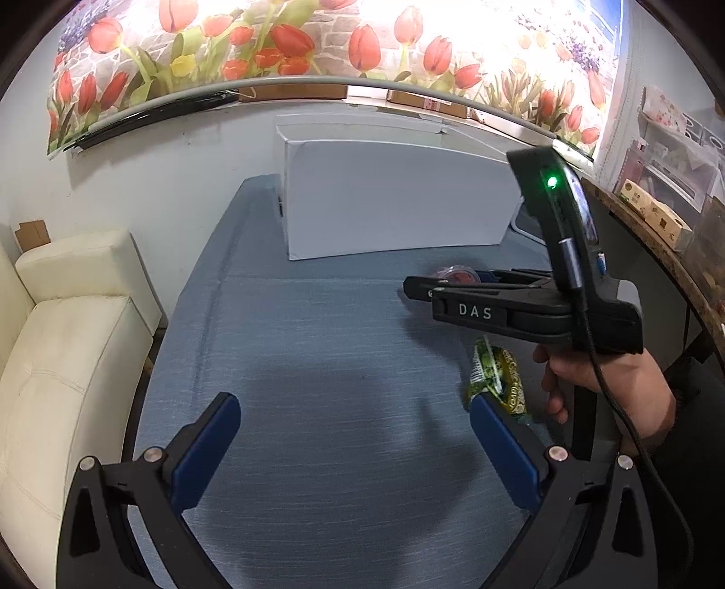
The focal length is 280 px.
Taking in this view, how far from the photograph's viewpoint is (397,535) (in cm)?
11.7

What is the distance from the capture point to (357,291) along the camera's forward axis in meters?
0.246

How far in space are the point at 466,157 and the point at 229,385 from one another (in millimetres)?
286

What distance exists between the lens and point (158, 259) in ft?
1.996

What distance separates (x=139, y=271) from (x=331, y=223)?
673 millimetres

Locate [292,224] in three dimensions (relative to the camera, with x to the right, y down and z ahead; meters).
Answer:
(-0.058, -0.079, 0.236)

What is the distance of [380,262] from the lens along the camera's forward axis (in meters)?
0.279

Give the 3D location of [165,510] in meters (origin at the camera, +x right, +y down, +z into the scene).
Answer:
(-0.046, 0.047, 0.042)

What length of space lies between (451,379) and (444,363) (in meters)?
0.015

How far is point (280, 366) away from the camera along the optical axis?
185mm

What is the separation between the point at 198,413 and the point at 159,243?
2.092 ft

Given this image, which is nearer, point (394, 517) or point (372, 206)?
point (394, 517)

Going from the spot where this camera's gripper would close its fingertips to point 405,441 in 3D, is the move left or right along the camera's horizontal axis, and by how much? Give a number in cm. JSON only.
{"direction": "right", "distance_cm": 3.0}

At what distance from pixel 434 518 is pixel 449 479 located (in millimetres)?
27

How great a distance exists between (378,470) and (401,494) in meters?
0.020

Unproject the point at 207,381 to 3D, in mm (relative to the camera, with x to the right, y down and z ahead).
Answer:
(-103, 47, 168)

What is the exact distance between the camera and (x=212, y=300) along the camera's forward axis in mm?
218

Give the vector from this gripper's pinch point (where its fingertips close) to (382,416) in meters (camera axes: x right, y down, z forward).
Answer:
(0.016, 0.031, 0.038)

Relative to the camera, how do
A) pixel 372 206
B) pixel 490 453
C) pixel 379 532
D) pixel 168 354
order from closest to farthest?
pixel 490 453 → pixel 379 532 → pixel 168 354 → pixel 372 206

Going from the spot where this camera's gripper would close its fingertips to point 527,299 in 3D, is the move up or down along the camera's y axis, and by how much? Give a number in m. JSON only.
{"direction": "up", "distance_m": 0.041}

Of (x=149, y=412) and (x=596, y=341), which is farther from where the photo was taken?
(x=149, y=412)

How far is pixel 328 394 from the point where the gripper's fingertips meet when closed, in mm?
52

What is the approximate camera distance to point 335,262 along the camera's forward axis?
10.67 inches

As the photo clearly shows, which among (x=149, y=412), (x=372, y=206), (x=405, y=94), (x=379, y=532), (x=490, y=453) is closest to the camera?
(x=490, y=453)

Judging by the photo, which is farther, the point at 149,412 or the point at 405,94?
the point at 405,94

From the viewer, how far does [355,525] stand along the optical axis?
0.120 meters

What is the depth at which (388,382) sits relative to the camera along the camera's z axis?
0.613ft
